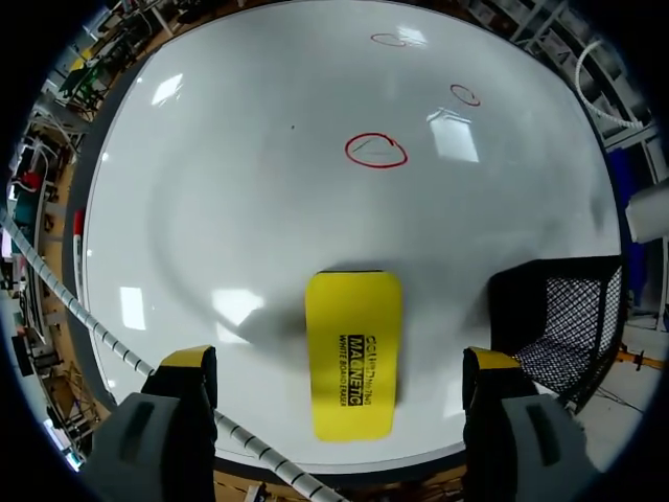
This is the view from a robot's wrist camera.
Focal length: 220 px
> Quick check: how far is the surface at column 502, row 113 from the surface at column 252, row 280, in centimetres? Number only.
27.8
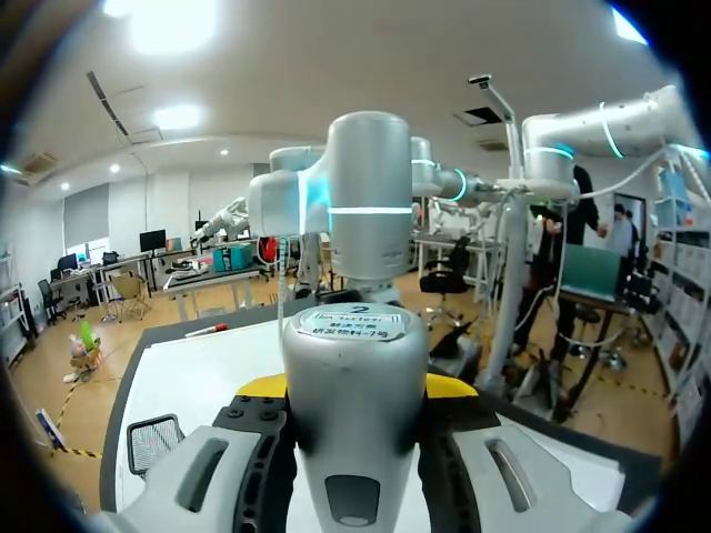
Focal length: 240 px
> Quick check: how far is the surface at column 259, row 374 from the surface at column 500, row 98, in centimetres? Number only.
115.6
